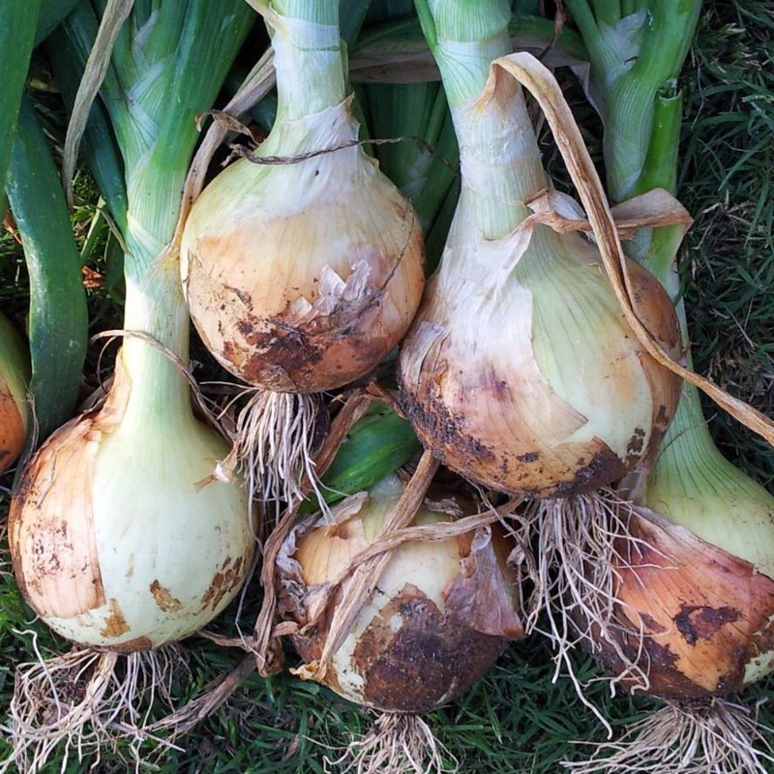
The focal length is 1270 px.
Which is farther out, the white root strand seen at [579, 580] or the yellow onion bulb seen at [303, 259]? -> white root strand
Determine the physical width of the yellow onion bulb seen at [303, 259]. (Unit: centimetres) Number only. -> 9.7
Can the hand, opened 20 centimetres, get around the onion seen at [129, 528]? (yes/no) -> Yes
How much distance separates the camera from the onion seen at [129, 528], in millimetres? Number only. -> 471
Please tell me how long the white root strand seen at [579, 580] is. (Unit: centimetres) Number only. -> 9.4
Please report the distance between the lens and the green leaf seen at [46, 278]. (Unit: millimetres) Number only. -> 490
